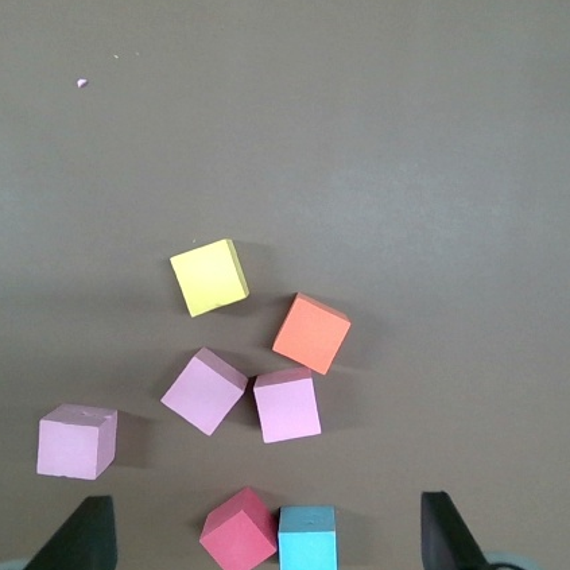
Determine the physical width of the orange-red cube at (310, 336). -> 6.2cm
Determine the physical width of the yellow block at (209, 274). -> 6.3cm
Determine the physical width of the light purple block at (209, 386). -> 6.0cm
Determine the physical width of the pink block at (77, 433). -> 7.5cm
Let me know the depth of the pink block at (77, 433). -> 53.1cm
